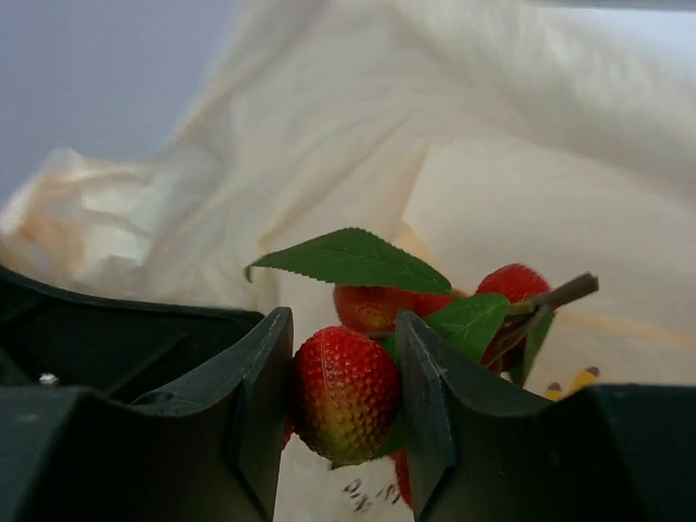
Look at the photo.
1. Please compare the spot at pixel (570, 263) and the spot at pixel (114, 45) and say which is nearer to the camera.
The spot at pixel (570, 263).
2. How far is the spot at pixel (58, 65) from me, looking through this camera?
38.0 cm.
3. the depth at the spot at pixel (639, 64)?
41.6 cm.
4. Depth reading at the spot at pixel (212, 48)?
45.8 cm.
5. Depth of the spot at pixel (645, 227) from the viewer?
32.4 cm.
6. Camera distance of the spot at pixel (641, 337)?
28.5 cm.
